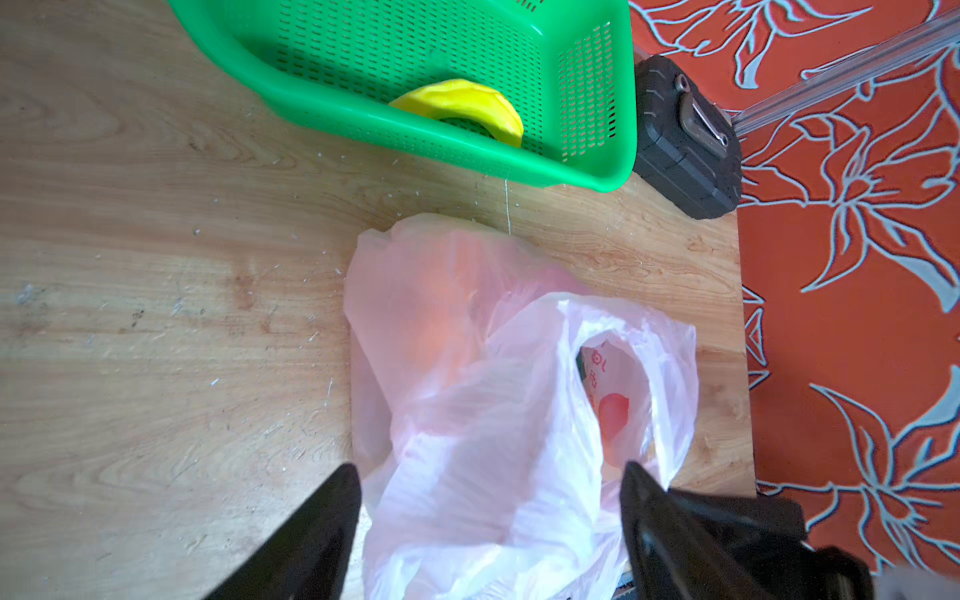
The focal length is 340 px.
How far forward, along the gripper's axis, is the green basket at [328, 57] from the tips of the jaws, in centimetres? ~28.6 centimetres
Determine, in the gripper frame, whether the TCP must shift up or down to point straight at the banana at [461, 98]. up
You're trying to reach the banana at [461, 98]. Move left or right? left
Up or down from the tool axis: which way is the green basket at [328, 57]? up
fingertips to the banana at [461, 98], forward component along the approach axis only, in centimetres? ~30.1 centimetres
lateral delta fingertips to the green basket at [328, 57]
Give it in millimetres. left 135 millimetres
